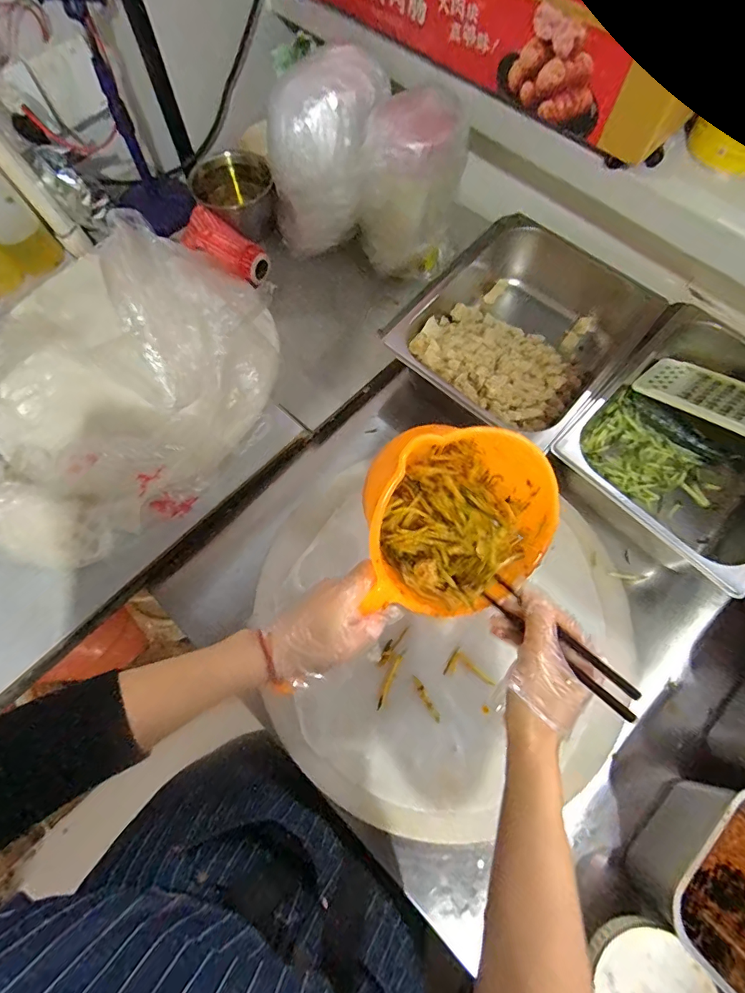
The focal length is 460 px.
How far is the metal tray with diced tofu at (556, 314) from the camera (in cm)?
68.9
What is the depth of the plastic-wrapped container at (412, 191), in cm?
64.7
